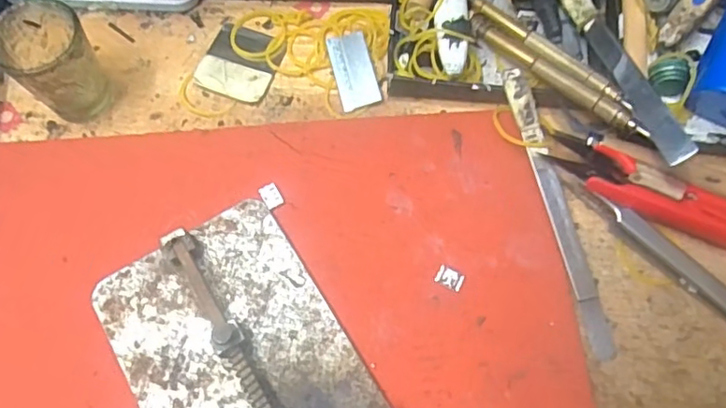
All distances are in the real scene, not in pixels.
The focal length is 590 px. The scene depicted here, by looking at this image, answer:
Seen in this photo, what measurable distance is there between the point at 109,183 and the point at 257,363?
0.106m

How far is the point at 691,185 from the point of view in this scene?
25.2cm

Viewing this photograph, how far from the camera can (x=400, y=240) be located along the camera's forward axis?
0.250 meters

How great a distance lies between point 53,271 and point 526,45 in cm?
22.8

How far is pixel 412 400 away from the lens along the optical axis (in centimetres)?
22.7

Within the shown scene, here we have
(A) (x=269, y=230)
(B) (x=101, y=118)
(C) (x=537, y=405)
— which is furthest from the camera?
(B) (x=101, y=118)

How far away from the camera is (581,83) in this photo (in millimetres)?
256

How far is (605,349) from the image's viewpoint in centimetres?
23.8

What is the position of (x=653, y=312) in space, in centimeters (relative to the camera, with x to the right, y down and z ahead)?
(12.1, 4.5, 24.4)

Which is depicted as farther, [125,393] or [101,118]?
[101,118]

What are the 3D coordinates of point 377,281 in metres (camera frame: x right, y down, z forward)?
(0.006, 0.032, 0.243)

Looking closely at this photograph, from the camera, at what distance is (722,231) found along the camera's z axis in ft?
0.805

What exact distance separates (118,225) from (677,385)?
0.240m

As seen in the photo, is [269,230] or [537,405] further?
[269,230]

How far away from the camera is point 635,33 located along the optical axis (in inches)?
10.85

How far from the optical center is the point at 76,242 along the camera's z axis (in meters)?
0.249

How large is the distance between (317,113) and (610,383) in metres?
0.171

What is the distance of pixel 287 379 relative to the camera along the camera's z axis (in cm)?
22.7

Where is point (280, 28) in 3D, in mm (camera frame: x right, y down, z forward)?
(-41, -88, 293)

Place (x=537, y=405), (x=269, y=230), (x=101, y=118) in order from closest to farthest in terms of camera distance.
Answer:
(x=537, y=405) < (x=269, y=230) < (x=101, y=118)

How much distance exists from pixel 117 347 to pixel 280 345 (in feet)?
0.209

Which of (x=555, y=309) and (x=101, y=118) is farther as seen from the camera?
(x=101, y=118)

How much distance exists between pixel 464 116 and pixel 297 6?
10.5cm
